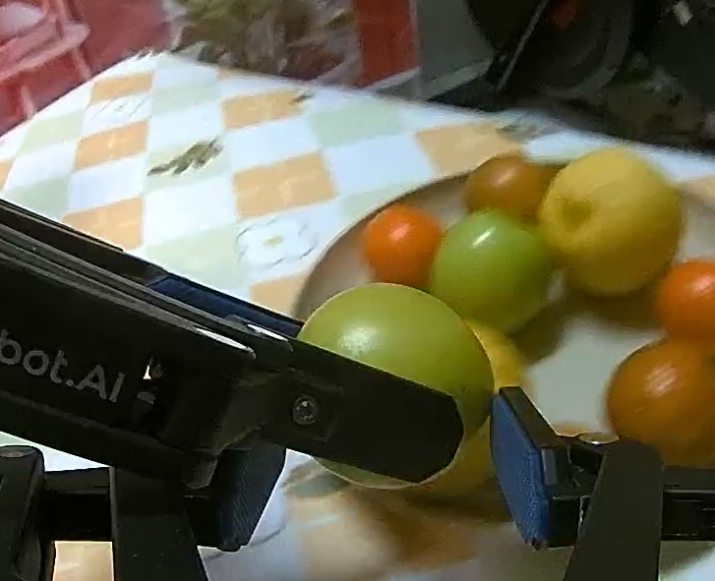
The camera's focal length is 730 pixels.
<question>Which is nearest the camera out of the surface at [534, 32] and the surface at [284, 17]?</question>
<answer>surface at [284, 17]</answer>
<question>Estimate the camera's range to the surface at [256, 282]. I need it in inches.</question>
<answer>13.8</answer>
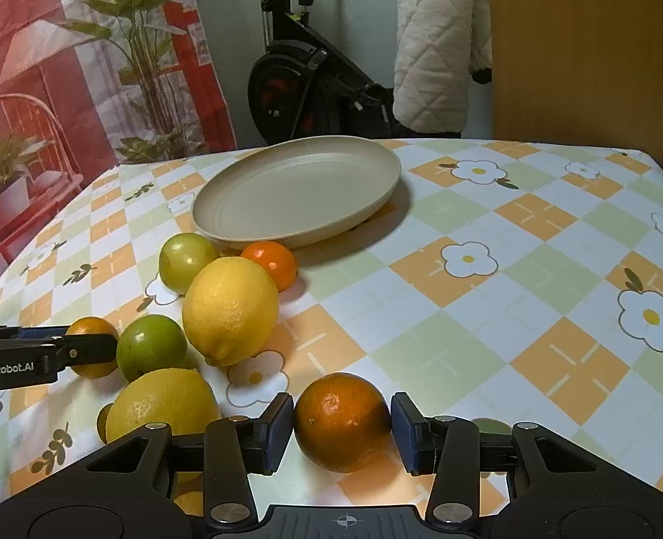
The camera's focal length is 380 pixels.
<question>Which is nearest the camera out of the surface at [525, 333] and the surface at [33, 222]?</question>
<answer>surface at [525, 333]</answer>
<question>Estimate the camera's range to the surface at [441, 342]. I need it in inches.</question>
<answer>8.2</answer>
